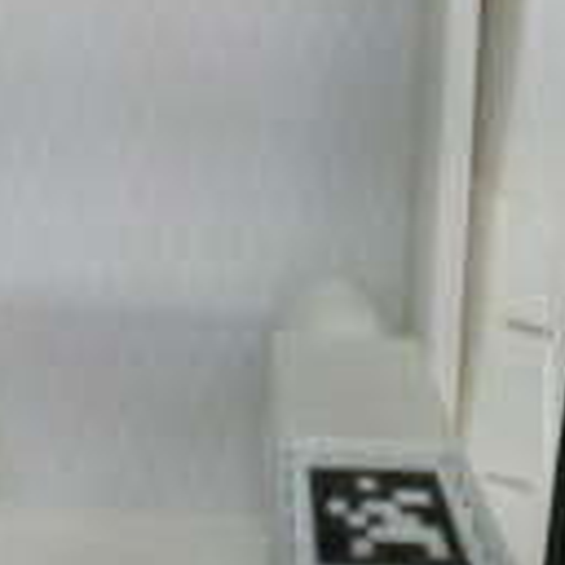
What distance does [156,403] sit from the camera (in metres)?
0.17

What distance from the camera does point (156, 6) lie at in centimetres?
16.4

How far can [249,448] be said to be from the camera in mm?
177

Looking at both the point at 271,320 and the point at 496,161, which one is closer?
the point at 496,161

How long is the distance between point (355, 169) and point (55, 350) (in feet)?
0.25

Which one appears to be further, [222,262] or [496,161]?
[222,262]

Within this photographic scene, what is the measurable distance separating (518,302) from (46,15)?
11.1cm

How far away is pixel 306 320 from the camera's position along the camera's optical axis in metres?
0.17

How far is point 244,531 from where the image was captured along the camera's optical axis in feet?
0.57

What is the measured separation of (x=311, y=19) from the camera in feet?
0.54

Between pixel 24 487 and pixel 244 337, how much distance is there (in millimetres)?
58

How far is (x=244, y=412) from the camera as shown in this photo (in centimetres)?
17.6

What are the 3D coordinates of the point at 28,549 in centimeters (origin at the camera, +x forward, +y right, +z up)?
(16.3, -5.8, -3.4)

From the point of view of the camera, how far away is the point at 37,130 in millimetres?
167

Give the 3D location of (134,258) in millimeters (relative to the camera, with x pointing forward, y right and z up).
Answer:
(171, -35, 3)

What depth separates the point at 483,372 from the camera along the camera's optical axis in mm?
148

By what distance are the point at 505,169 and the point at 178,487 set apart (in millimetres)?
91

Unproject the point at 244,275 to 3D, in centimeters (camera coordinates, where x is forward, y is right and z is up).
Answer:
(17.2, -0.9, 0.1)

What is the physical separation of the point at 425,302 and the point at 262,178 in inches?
1.69

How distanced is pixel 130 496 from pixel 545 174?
108 mm
